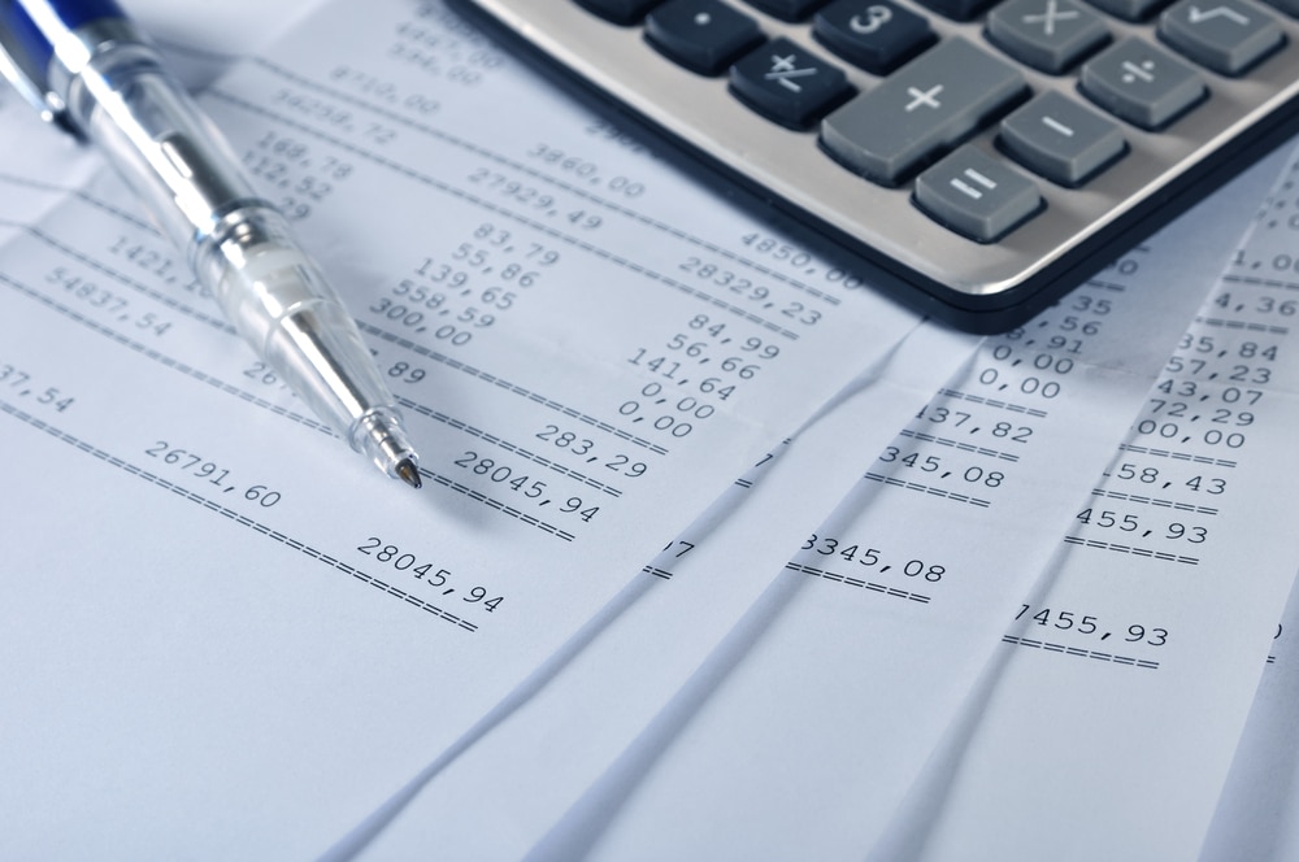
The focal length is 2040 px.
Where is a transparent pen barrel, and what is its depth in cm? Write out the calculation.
Pixel: (237, 243)
Opposite edges: (96, 56), (400, 457)
Size in the image = √((400 − 96)² + (457 − 56)²) = 503 px
True size ≈ 5.4 cm
Distance = focal length × true size ÷ size in the image = 2040 × 5.4 ÷ 503 = 21.9 cm
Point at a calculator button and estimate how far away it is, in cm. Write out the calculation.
Pixel: (920, 110)
Opposite edges: (832, 155), (1011, 66)
Size in the image = √((1011 − 832)² + (155 − 66)²) = 200 px
True size ≈ 2.2 cm
Distance = focal length × true size ÷ size in the image = 2040 × 2.2 ÷ 200 = 22.4 cm
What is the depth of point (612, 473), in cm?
20.5
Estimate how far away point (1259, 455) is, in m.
0.202
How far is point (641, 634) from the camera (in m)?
0.192
